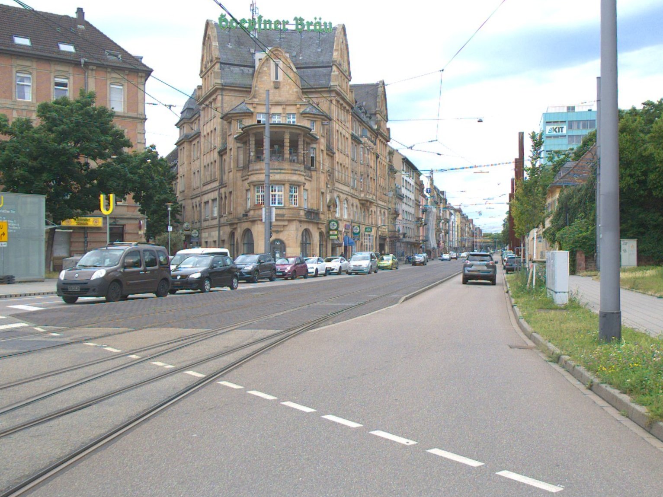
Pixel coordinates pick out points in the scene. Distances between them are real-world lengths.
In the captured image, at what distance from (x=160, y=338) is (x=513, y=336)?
6.46 meters

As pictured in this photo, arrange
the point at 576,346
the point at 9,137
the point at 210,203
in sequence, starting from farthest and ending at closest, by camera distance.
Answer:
the point at 210,203, the point at 9,137, the point at 576,346

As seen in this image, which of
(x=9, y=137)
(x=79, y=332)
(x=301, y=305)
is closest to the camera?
(x=79, y=332)

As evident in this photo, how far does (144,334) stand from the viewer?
13.1m

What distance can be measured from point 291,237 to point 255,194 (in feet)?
15.9

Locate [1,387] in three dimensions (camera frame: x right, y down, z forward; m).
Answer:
(-3.79, 1.52, 8.25)

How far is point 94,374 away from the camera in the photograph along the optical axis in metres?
8.89

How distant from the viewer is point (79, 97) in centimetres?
5499

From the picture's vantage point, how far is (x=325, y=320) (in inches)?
616

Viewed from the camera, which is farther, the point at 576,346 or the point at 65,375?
the point at 576,346

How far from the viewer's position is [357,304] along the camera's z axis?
20.4 metres

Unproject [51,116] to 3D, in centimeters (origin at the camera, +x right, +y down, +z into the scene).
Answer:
(-1719, -773, 4380)

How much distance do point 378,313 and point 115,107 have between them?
146 ft

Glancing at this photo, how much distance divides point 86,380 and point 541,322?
9.18 meters

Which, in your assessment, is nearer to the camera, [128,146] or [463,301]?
[463,301]

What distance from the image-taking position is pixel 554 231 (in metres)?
54.2

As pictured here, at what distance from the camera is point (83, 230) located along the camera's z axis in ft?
181

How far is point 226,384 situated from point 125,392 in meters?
1.10

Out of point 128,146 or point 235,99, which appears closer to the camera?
point 128,146

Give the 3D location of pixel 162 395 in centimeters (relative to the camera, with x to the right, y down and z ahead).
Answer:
(-177, 147, 741)

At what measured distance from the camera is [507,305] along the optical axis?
21.2 meters

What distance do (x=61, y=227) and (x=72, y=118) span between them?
39.8 ft

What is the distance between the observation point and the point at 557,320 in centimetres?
1469
